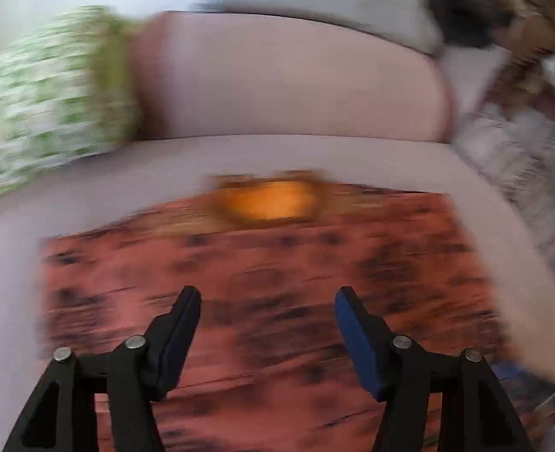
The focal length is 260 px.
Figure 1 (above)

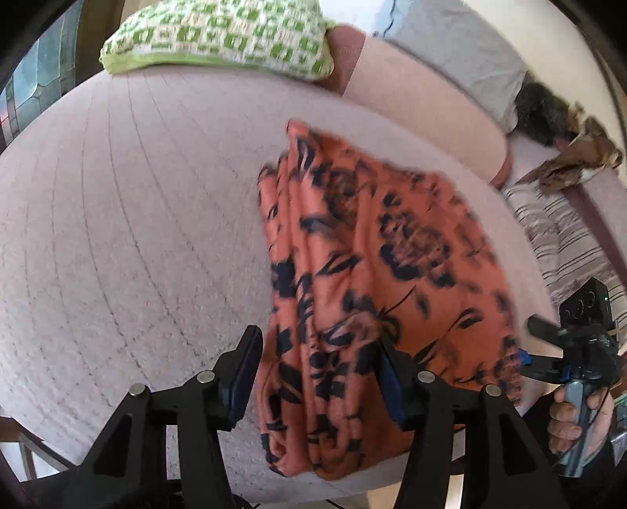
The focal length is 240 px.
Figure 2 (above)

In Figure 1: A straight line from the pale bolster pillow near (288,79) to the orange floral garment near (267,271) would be 35 cm long.
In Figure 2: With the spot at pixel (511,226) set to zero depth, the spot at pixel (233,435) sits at -42 cm.
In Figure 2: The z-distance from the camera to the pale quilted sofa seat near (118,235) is 13 cm.
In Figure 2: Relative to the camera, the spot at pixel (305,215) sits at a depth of 13 cm.
